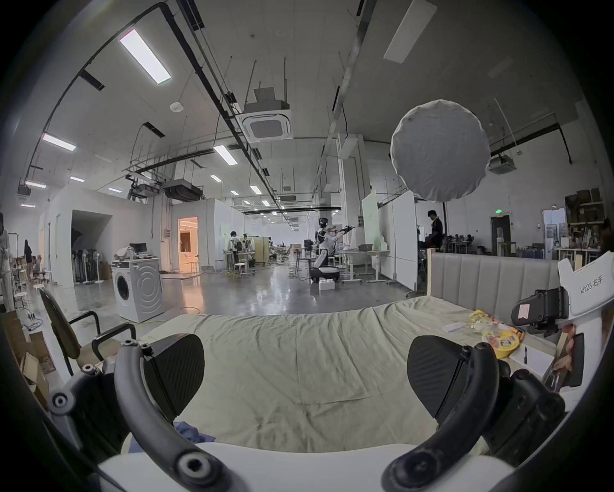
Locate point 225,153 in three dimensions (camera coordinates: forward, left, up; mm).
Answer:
(4021, 2116, 2402)

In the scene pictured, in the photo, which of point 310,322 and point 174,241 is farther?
point 174,241

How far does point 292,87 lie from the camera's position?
145.88 inches

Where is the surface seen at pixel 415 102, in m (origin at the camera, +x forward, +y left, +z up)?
(3.680, -3.257, 4.342)

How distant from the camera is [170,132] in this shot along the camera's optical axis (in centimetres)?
435.1

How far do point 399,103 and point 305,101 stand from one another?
2.84 metres

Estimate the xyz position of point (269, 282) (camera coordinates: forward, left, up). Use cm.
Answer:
(473.1, 100.5, -93.5)

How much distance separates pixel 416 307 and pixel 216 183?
845.0cm

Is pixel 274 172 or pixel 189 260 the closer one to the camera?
pixel 189 260

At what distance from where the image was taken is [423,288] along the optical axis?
2962 mm

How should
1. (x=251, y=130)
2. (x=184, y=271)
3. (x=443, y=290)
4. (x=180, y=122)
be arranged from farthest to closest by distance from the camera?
1. (x=184, y=271)
2. (x=180, y=122)
3. (x=251, y=130)
4. (x=443, y=290)

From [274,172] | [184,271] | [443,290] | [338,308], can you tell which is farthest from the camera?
[274,172]

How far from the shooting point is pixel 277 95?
3954mm

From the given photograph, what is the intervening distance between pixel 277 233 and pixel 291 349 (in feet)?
22.50

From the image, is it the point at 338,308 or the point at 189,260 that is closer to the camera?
the point at 338,308

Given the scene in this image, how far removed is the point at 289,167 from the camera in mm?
7768

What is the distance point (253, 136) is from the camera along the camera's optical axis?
3.25 m

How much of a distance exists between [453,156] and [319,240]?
373.2 cm

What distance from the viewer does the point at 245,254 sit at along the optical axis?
6.05 metres

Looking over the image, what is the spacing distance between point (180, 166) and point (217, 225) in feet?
10.04

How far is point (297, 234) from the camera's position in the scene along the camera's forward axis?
7.46 meters

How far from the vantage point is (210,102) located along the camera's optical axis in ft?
11.97

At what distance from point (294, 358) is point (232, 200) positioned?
8.10 m
